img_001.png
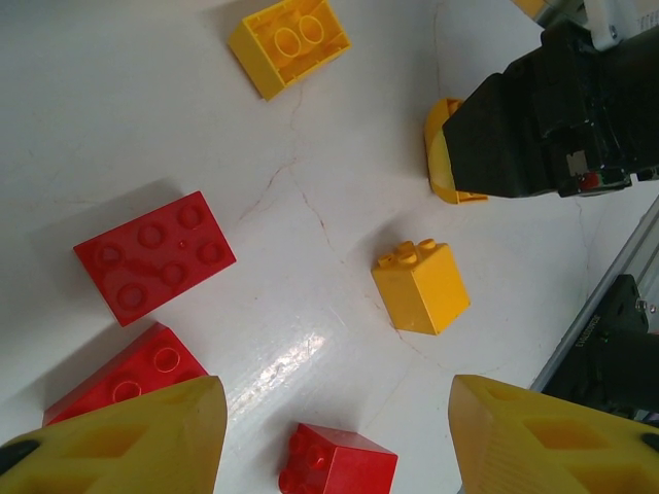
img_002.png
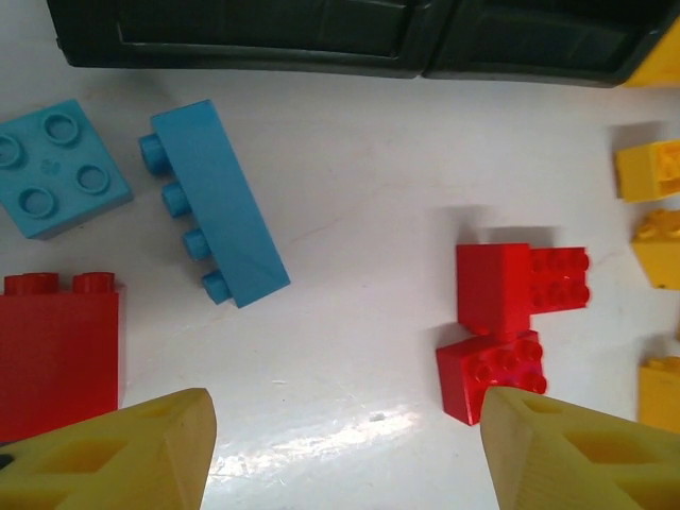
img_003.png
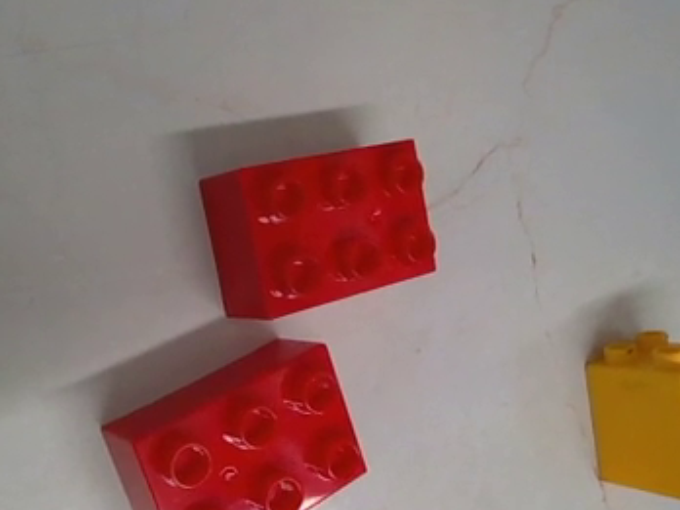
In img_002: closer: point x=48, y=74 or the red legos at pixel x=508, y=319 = Point x=48, y=74
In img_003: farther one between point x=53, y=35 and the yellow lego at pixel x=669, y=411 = The yellow lego at pixel x=669, y=411
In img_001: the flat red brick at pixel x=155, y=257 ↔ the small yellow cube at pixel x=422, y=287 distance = 12.4 centimeters
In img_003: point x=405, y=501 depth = 20.1 centimeters
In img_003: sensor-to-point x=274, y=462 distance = 15.7 centimeters
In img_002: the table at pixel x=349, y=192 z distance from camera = 18.0 centimeters
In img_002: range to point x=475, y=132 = 20.8 centimeters
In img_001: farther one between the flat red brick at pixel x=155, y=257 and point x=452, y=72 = Point x=452, y=72
